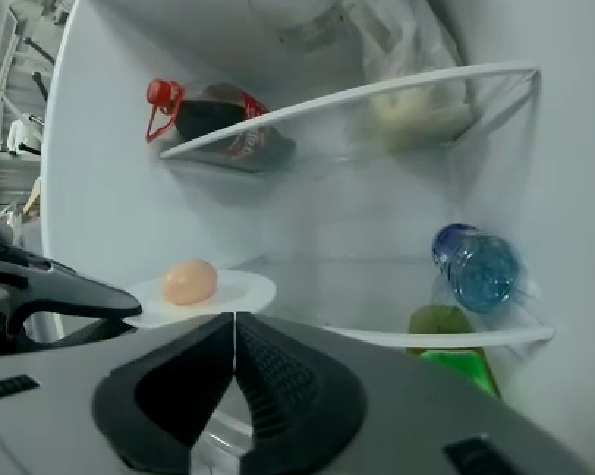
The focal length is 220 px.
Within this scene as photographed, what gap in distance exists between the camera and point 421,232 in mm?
410

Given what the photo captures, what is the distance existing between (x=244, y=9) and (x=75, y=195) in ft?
1.099

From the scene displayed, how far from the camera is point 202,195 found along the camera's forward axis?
327mm

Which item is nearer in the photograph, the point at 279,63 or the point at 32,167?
the point at 279,63

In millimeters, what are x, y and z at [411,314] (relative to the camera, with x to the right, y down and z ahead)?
(217, 145, 416)

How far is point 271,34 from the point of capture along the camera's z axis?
274 millimetres

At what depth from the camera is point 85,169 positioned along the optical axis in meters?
0.155

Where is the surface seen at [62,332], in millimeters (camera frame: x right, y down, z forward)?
(-224, 107, 136)

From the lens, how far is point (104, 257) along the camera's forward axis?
18.2cm

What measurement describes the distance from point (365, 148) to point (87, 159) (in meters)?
0.454

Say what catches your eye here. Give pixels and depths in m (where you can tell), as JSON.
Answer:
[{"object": "white bag", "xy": [399, 60], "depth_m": 0.228}, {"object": "plate", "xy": [239, 292]}]

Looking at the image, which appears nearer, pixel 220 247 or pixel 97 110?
pixel 97 110

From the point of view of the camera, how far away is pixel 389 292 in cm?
43.9

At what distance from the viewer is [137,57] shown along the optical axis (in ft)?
0.612

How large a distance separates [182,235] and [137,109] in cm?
18.8

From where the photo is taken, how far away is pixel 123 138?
192 mm

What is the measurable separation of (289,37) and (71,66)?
326 millimetres

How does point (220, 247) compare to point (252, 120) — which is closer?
point (252, 120)
